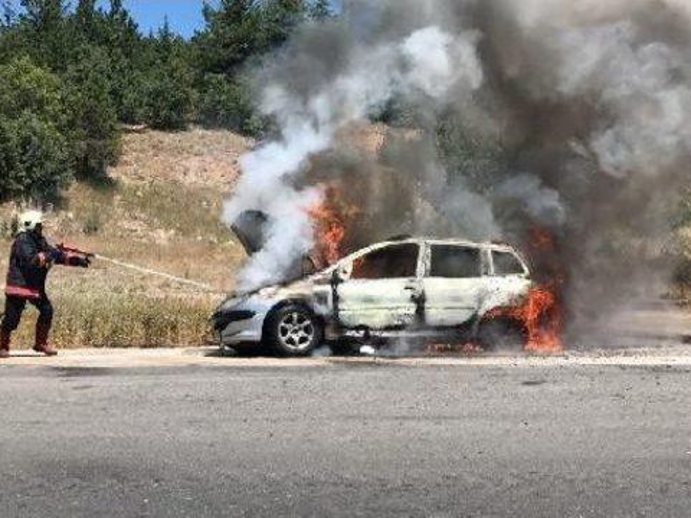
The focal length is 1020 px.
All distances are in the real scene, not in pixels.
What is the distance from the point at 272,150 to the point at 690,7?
7280 millimetres

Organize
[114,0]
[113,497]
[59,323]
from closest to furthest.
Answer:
[113,497], [59,323], [114,0]

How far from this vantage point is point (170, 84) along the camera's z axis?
58.5m

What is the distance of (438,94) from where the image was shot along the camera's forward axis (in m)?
15.6

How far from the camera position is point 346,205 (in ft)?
48.5

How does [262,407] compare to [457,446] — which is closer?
[457,446]

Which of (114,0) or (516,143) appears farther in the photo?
(114,0)

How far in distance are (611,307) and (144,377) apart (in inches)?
358

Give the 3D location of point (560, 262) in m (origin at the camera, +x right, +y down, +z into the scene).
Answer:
(3.34, 0.06, 15.78)

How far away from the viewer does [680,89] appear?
15768mm

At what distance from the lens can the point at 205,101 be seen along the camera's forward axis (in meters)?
58.8

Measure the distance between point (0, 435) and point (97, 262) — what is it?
26.5 meters

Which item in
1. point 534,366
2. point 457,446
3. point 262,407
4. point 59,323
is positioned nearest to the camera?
point 457,446

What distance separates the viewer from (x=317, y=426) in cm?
787

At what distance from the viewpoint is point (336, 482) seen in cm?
617

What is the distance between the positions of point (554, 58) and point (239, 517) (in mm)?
12170

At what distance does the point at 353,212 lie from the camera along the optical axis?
1486 centimetres

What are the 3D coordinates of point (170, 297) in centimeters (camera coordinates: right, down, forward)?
(-349, 76, 2047)

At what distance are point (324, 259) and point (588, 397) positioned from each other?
5660 mm

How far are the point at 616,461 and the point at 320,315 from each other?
6547mm

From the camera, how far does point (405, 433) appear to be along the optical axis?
760 centimetres

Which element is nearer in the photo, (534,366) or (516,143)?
(534,366)

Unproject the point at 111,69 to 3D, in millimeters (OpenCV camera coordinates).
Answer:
(-13759, -11138, 60367)
